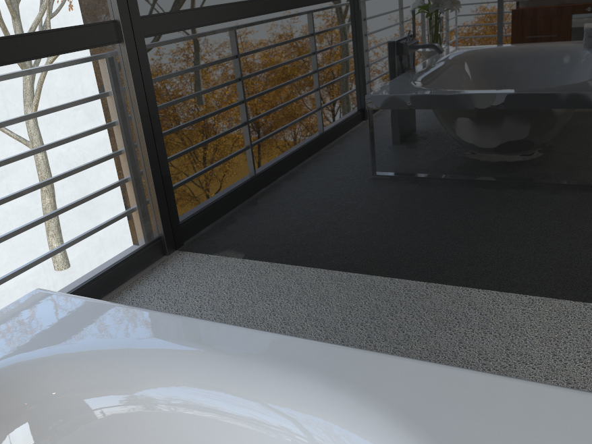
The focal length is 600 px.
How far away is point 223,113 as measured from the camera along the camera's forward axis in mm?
2479

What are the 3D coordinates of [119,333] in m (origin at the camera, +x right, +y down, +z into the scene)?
(-0.37, 0.23, 1.27)

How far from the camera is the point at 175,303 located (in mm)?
2417

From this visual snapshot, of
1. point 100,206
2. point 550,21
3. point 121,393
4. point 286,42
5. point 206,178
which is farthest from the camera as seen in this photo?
point 100,206

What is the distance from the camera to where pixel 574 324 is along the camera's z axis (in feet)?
6.50

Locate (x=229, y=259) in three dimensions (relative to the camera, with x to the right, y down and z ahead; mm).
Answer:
(-303, 171, 2748)

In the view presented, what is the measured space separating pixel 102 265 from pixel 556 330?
4853 millimetres

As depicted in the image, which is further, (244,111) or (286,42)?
(244,111)

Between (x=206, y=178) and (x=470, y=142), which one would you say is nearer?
(x=470, y=142)

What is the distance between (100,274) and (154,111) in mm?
744

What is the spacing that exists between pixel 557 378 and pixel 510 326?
11.4 inches

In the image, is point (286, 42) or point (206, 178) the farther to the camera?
point (206, 178)

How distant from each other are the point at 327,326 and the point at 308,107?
2.71 ft

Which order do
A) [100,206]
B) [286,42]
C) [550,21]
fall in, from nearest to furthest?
[550,21] → [286,42] → [100,206]

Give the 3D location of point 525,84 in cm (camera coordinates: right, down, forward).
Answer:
(74, -44, 191)

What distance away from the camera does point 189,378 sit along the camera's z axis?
113 cm

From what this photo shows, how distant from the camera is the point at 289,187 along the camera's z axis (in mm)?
2473

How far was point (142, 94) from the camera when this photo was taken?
2608 mm

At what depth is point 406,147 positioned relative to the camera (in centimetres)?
217

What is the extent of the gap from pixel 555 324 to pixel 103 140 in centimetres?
337

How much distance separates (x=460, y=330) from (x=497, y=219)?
42cm

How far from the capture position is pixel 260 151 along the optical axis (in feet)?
8.10

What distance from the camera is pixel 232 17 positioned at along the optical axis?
90.1 inches
